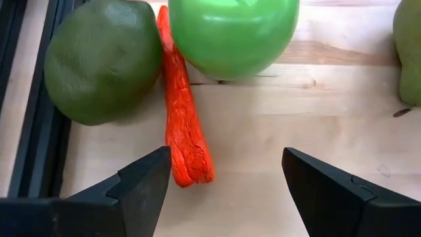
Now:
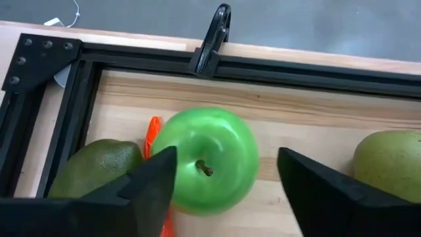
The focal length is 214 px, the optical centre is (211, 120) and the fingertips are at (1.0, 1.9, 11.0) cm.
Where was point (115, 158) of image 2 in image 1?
[124, 16]
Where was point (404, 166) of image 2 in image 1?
out of view
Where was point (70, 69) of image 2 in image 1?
out of view
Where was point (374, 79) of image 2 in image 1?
out of view
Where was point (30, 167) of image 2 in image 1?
[20, 74]
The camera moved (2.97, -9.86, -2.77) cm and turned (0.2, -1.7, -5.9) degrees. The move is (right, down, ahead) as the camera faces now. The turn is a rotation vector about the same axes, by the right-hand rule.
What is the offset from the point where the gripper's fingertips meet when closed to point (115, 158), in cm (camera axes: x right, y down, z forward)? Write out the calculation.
Same point in image 1: (124, 16)
Lens distortion: small
Without the rotation = (124, 16) rotated by (-0.2, 1.7, 5.9) degrees = (142, 10)
Shift in y = 10 - 158 = -148 px
Pixels from centre = 10 - 120 = -110 px
Depth = (focal length * move down - pixels from centre * move ahead) / shift = (214 * (-9.86) - (-110) * (-2.77)) / (-148) = (-2110.04 - 304.7) / (-148) = -2414.74 / (-148) = 16.3 cm
Right of the camera = (x - centre x) * depth / focal length = (115 - 211) * 16.3 / 214 = -7.3 cm
Down from the camera = (y - centre y) * depth / focal length = (158 - 120) * 16.3 / 214 = 2.9 cm
Offset = (right, down, depth) - fingertips = (-7.3, 2.9, 16.3) - (1.0, 1.9, 11.0) = (-8.3, 1.0, 5.3) cm
Would the fingertips close on that exact spot? no
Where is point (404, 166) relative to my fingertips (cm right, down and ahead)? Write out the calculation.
Same point in image 1: out of view, so can't triangulate
Estimated depth ~ 15.7 cm
Right of the camera ~ 14.4 cm
Down from the camera ~ 3.4 cm
Offset = (right, down, depth) - fingertips = (14.4, 3.4, 15.7) - (1.0, 1.9, 11.0) = (13.4, 1.5, 4.7) cm
Would the fingertips close on that exact spot? no
